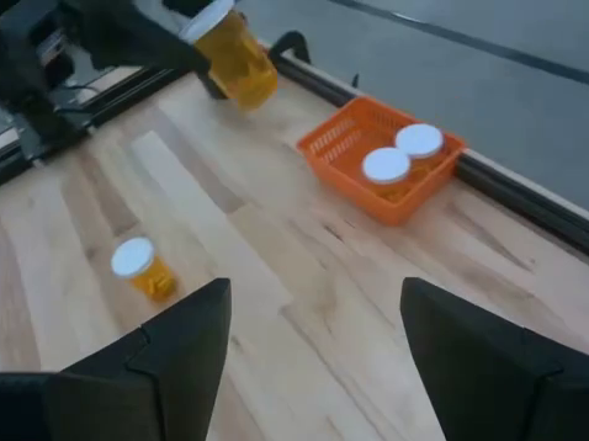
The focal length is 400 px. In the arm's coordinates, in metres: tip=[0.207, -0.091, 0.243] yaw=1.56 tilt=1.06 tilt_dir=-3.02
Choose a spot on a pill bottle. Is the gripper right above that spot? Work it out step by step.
Pill bottle: pixel (234, 56)
Going straight down, the gripper lands: below the picture
Error right in the picture ~ -0.050 m
Error up in the picture ~ 0.210 m
Picture right, in the arm's axes = (cos(yaw), sin(yaw)) = (cos(1.56), sin(1.56)) = (0.011, 1.000)
Picture up, in the arm's axes = (-sin(yaw), cos(yaw)) = (-1.000, 0.011)
Move = error right * picture right + error up * picture up = -0.050 * (0.011, 1.000) + 0.210 * (-1.000, 0.011) = (-0.211, -0.048) m
Goal = tip + move = (0.207, -0.091) + (-0.211, -0.048) = (-0.004, -0.139) m
Distance to move = sqrt((-0.211)**2 + (-0.048)**2) = 0.216 m
Lined up (within 0.02 m)? 0.216 >= 0.02, so no
